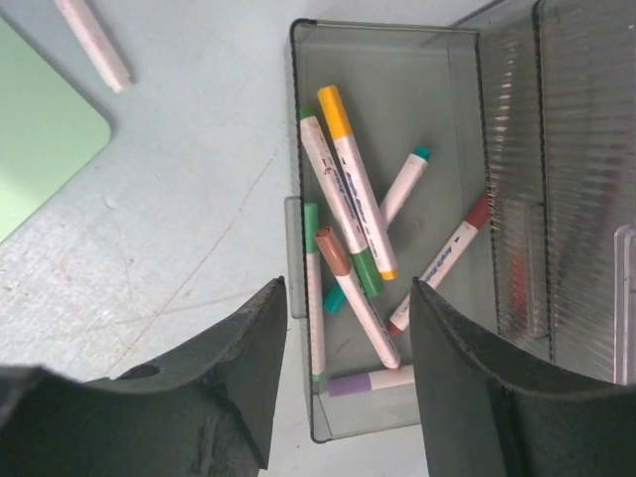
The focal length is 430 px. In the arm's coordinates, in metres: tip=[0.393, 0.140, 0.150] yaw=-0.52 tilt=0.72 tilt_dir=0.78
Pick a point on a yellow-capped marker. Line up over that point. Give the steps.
Yellow-capped marker: at (365, 201)
Where the gripper would land: (304, 227)
Gap right in the image ≈ 0.036 m
Gap up in the image ≈ 0.017 m
Image right, in the arm's axes = (cos(yaw), sin(yaw)) = (cos(-0.52), sin(-0.52)) = (0.868, -0.497)
Image up, in the arm's axes = (-sin(yaw), cos(yaw)) = (0.497, 0.868)
Move = gap right × image right + gap up × image up = 0.036 × (0.868, -0.497) + 0.017 × (0.497, 0.868) = (0.040, -0.003) m
New position = tip + move = (0.393, 0.140) + (0.040, -0.003) = (0.433, 0.137) m
Length of the move = √(0.040² + (-0.003)²) = 0.040 m
Already lined up (within 0.02 m)? 0.040 ≥ 0.02, so no
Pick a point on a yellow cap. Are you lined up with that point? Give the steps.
Yellow cap: at (329, 94)
Where the gripper would land: (304, 227)
Gap right in the image ≈ 0.016 m
Gap up in the image ≈ 0.078 m
Image right, in the arm's axes = (cos(yaw), sin(yaw)) = (cos(-0.52), sin(-0.52)) = (0.868, -0.497)
Image up, in the arm's axes = (-sin(yaw), cos(yaw)) = (0.497, 0.868)
Move = gap right × image right + gap up × image up = 0.016 × (0.868, -0.497) + 0.078 × (0.497, 0.868) = (0.053, 0.060) m
New position = tip + move = (0.393, 0.140) + (0.053, 0.060) = (0.446, 0.200) m
Length of the move = √(0.053² + 0.060²) = 0.080 m
Lined up (within 0.02 m)? 0.080 ≥ 0.02, so no
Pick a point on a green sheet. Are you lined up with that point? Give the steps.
Green sheet: at (16, 129)
Where the gripper would land: (304, 227)
Gap right in the image ≈ -0.155 m
Gap up in the image ≈ 0.059 m
Image right, in the arm's axes = (cos(yaw), sin(yaw)) = (cos(-0.52), sin(-0.52)) = (0.868, -0.497)
Image up, in the arm's axes = (-sin(yaw), cos(yaw)) = (0.497, 0.868)
Move = gap right × image right + gap up × image up = -0.155 × (0.868, -0.497) + 0.059 × (0.497, 0.868) = (-0.105, 0.128) m
New position = tip + move = (0.393, 0.140) + (-0.105, 0.128) = (0.288, 0.268) m
Length of the move = √((-0.105)² + 0.128²) = 0.166 m
Lined up (within 0.02 m)? 0.166 ≥ 0.02, so no
